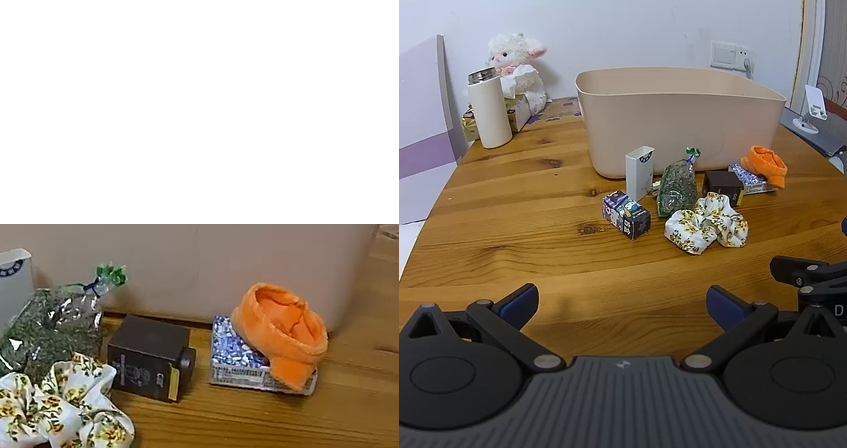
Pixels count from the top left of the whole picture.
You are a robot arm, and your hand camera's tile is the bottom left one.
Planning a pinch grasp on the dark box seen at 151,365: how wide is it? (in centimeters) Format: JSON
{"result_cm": 5.1}
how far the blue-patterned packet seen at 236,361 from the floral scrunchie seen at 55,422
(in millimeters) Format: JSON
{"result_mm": 113}
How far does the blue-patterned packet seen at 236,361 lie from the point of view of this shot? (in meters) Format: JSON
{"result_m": 0.276}
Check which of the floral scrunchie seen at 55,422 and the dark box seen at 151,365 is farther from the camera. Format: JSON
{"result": "dark box"}
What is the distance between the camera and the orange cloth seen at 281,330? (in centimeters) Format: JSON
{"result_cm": 27.1}
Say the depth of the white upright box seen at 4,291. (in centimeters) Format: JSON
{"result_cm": 27.8}
